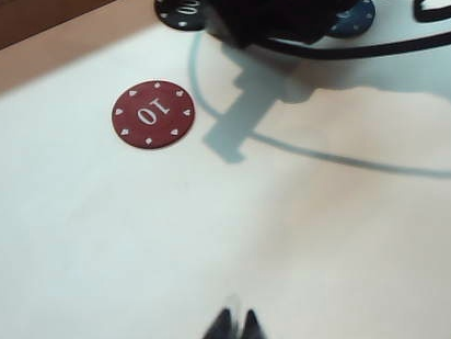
The span of the red chip at (x=151, y=113) from edge to edge is 4 centimeters.
